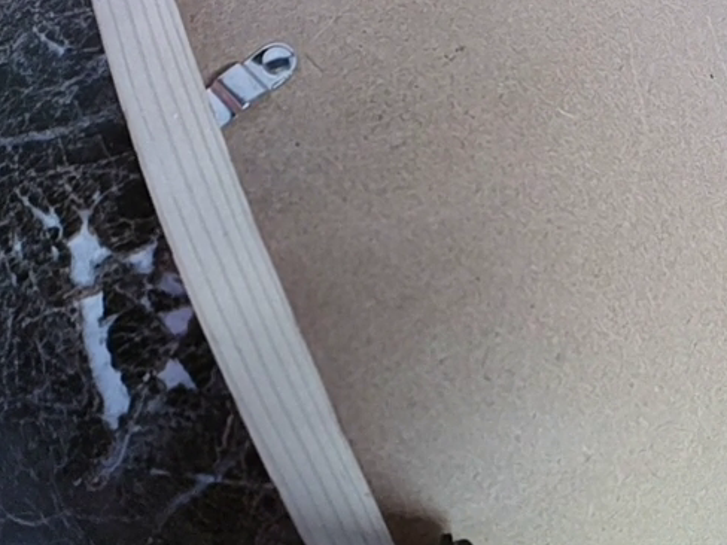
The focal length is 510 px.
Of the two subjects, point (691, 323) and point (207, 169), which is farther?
point (691, 323)

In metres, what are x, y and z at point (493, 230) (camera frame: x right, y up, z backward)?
(0.029, 0.009, -0.110)

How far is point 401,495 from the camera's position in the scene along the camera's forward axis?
0.102 meters

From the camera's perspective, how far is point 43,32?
0.286 ft

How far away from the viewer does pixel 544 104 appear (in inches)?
4.57

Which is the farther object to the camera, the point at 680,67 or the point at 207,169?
the point at 680,67

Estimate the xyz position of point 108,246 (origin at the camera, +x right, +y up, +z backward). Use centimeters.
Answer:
(-4.9, 0.5, -9.0)

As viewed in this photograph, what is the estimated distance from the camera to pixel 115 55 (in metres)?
0.089

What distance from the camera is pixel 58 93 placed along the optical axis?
0.088m

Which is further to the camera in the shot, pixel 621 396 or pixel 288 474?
pixel 621 396

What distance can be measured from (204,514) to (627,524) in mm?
107

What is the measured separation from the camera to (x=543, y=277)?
112 millimetres

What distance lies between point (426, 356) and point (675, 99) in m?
0.107

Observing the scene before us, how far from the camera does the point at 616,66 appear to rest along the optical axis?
4.82 inches

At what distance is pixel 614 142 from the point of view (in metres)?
0.119

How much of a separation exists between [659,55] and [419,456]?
132 millimetres

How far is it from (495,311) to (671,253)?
0.057 meters

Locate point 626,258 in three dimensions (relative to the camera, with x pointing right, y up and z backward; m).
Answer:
(0.066, 0.004, -0.117)

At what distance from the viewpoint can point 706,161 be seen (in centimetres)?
12.7

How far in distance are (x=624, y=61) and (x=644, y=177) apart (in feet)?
0.113

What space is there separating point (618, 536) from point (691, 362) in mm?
52
